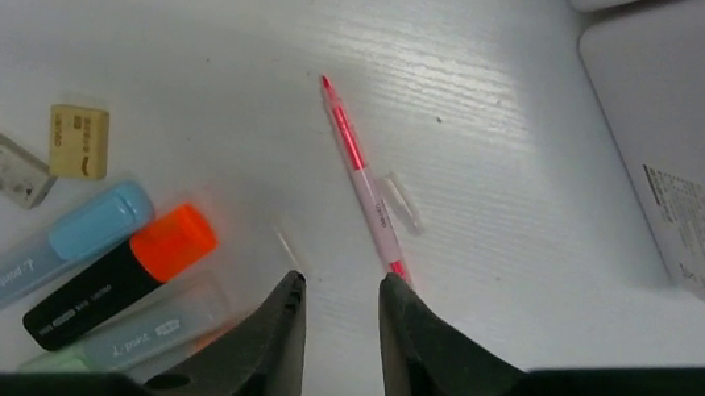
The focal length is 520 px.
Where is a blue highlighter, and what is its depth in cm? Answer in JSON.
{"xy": [119, 211], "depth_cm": 23.4}
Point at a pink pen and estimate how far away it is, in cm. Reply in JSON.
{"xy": [382, 230], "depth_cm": 24.8}
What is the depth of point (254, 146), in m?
0.24
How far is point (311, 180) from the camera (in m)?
0.25
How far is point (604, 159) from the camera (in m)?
0.25
